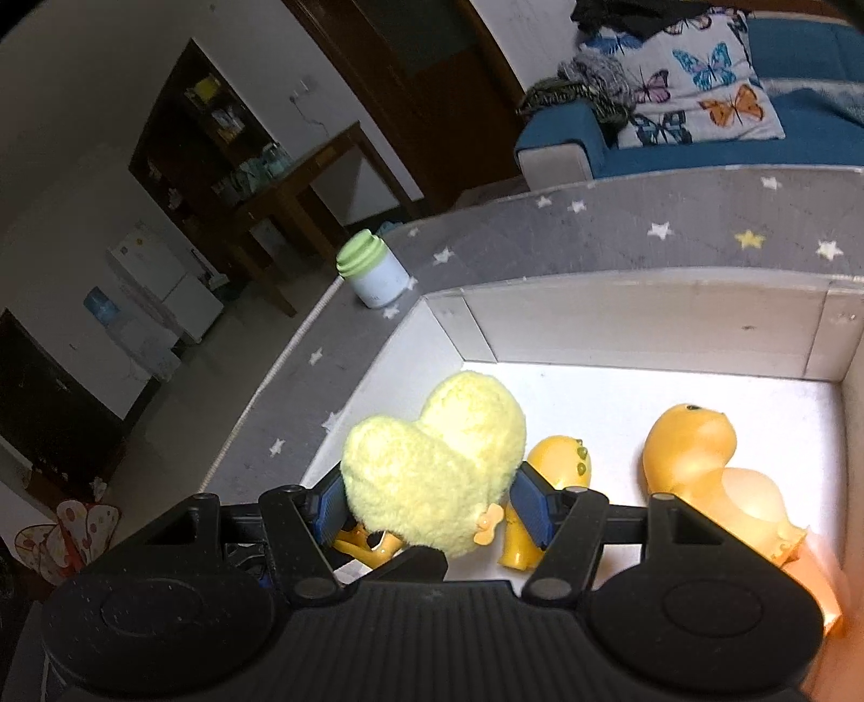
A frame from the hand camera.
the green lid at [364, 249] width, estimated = 5.9 centimetres
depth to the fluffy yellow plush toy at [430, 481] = 11.3 centimetres
